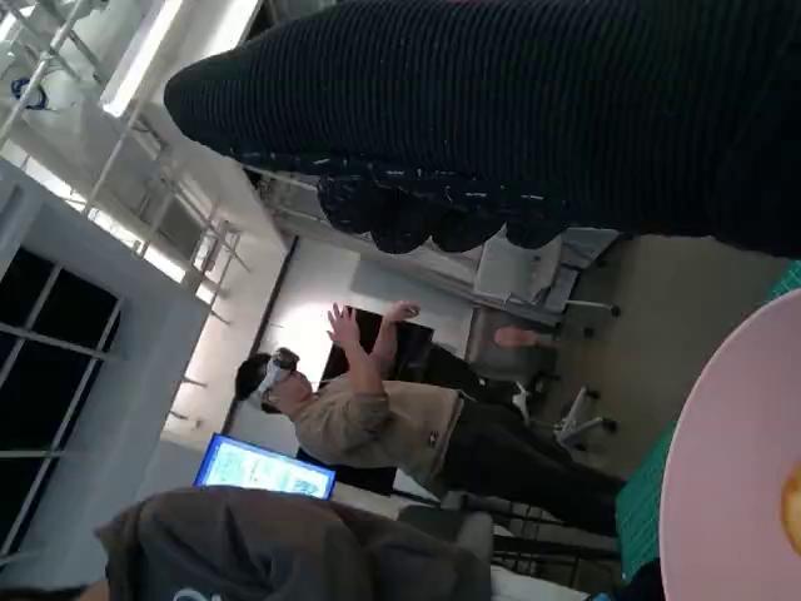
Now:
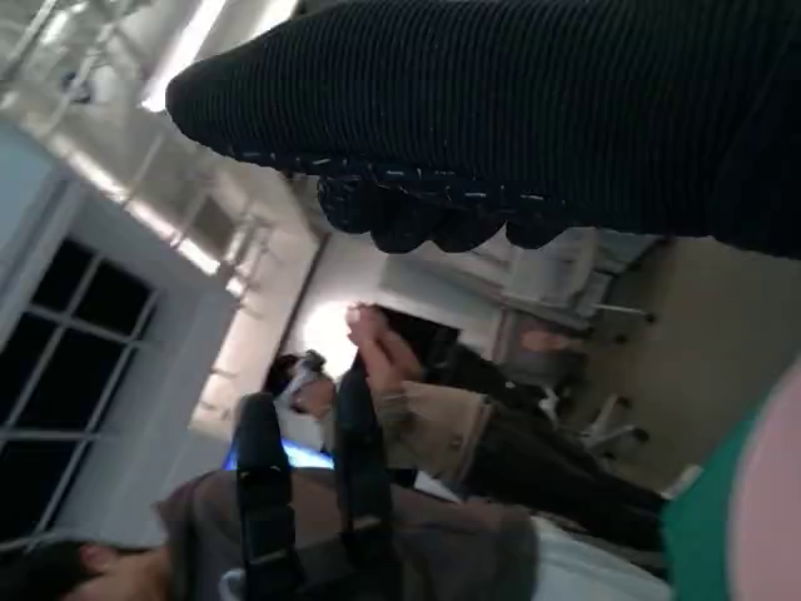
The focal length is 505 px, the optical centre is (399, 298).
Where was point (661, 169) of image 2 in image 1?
on the gripper
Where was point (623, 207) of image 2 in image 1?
on the gripper
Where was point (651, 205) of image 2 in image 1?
on the gripper
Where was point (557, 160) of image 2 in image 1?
on the gripper
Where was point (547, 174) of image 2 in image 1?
on the gripper
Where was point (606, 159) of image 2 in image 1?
on the gripper
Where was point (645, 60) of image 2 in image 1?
on the gripper
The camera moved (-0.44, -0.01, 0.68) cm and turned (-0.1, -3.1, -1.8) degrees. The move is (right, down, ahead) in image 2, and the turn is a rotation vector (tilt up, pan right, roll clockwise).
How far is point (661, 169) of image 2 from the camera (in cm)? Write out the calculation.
Match in image 1: it moves with the camera, so can't triangulate
Depth ≈ 6.0 cm
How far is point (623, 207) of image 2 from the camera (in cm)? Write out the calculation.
Match in image 1: it moves with the camera, so can't triangulate
Depth ≈ 6.5 cm
